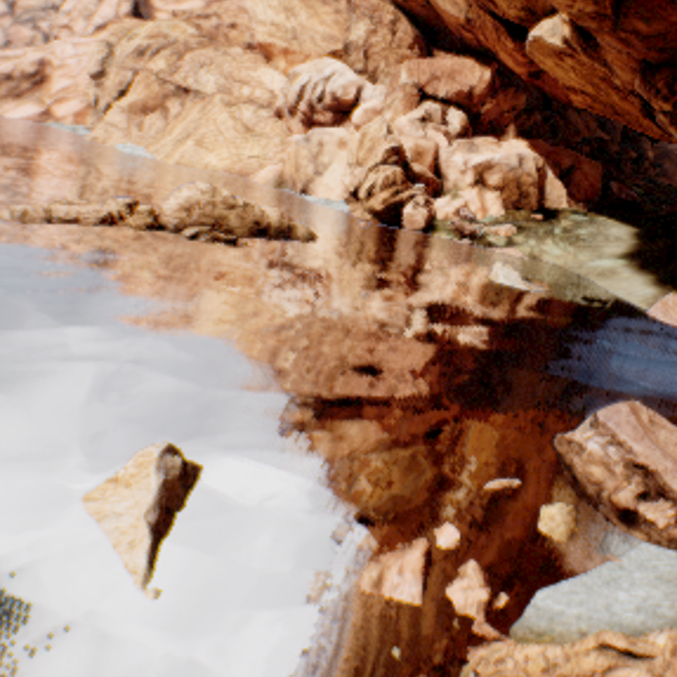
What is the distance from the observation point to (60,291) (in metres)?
28.3

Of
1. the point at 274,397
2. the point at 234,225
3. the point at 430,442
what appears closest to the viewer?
the point at 430,442

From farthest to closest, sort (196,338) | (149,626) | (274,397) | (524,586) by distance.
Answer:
(196,338) → (274,397) → (524,586) → (149,626)

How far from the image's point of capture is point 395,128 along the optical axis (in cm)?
6728

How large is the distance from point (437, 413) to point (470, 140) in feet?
168

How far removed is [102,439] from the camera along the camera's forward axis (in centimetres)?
1800

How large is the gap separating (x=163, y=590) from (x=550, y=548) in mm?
7381

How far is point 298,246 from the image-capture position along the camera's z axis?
44864 millimetres

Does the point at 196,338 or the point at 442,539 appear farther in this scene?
the point at 196,338

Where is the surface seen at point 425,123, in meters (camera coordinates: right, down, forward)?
(7.99, -19.87, 67.60)

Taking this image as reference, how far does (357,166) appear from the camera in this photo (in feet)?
205

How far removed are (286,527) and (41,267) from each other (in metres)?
19.5

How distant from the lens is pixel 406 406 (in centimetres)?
2240

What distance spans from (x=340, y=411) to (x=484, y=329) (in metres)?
13.3

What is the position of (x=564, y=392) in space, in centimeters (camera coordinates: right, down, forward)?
(789, 186, 2593)

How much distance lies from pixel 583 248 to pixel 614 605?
163 feet

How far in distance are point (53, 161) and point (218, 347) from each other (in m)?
43.7

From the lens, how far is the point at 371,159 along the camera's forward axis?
6182cm

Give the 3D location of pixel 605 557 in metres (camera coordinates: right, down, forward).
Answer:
(5.53, 4.45, 15.74)

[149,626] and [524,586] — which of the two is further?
[524,586]

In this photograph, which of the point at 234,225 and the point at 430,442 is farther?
the point at 234,225

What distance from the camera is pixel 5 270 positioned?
29909 millimetres

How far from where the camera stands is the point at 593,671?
30.4 feet
